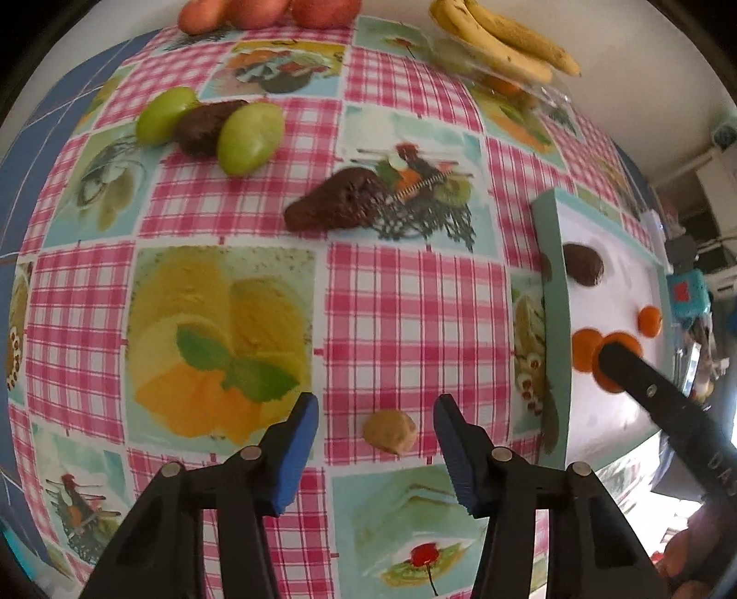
(1) Which one is more in the foreground, the small brown fruit seen at x=389, y=432 or the tablecloth seen at x=414, y=300? Tell me briefly.
Solution: The small brown fruit is in front.
(2) What's the distance to the spot at x=530, y=327 from the camera position in centimetres? No need to be exact. Tell me briefly.
Solution: The spot at x=530, y=327 sits about 18 cm away.
(3) Okay, the spot at x=540, y=283 versus the spot at x=266, y=320: which one's closer to the camera? Tell me briefly.
Solution: The nearer one is the spot at x=266, y=320.
(4) Tell me the distance from the viewpoint to the spot at x=447, y=355. [centimetres] No need to be exact. Tell me briefly.
Solution: Depth: 16 cm.
(5) Length of the straight line joining the tablecloth seen at x=414, y=300 and the small brown fruit seen at x=389, y=432 in centimetres? No need to be exact. Tell me briefly.
Solution: Around 8 cm.
